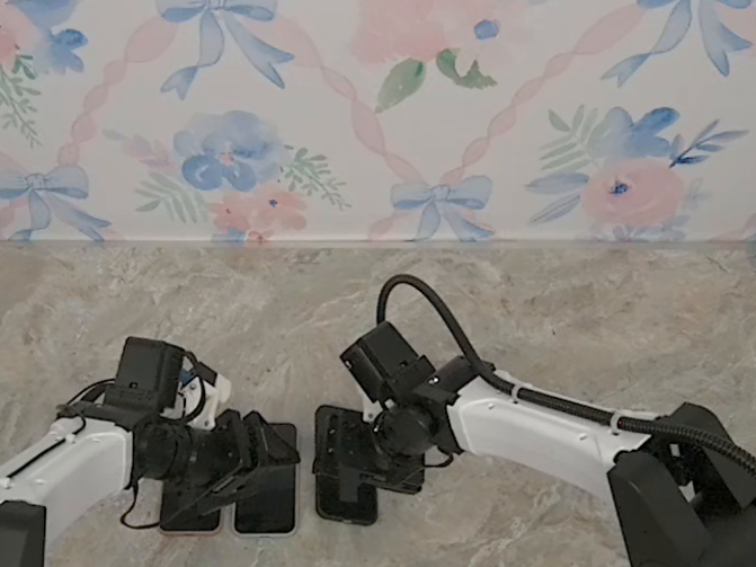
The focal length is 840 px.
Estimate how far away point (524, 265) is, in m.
1.221
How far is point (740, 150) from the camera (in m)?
1.140
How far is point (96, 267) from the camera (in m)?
1.210
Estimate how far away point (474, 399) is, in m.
0.703
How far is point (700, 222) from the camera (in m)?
1.247
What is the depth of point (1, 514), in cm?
49.7
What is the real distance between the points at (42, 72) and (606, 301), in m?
0.808
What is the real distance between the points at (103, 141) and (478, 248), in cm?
55.4
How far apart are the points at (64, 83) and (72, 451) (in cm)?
61.4
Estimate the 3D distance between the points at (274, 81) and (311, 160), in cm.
13.1
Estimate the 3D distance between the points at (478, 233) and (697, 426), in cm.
71.6
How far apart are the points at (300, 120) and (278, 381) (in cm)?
34.5
